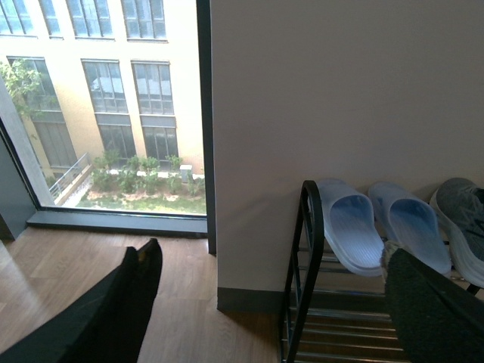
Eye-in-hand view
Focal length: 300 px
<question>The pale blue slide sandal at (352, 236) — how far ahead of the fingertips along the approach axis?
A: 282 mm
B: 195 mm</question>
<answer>A</answer>
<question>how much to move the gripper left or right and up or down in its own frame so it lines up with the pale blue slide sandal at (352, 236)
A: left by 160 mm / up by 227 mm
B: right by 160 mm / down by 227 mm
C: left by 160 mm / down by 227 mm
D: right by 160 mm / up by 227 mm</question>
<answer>B</answer>
